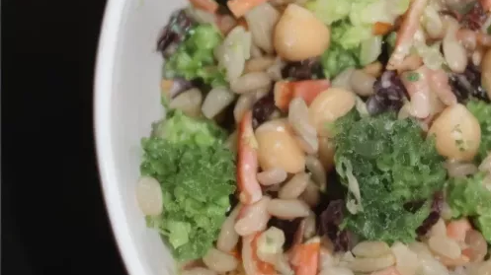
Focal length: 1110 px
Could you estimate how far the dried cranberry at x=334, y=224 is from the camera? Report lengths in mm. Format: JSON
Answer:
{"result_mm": 207}
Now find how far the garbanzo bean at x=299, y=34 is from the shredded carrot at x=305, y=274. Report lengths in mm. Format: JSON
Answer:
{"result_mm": 45}
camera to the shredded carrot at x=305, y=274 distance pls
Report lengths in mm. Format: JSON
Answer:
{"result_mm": 207}
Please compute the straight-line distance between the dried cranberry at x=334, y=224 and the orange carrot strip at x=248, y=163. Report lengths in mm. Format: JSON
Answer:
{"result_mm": 20}
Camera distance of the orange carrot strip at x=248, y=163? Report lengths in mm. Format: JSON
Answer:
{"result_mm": 204}
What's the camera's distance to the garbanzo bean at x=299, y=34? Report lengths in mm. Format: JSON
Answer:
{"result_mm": 204}
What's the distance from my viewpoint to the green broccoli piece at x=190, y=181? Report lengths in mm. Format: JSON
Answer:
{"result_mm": 200}
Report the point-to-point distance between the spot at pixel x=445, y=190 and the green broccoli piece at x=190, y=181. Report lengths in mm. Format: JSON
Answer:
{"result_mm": 49}
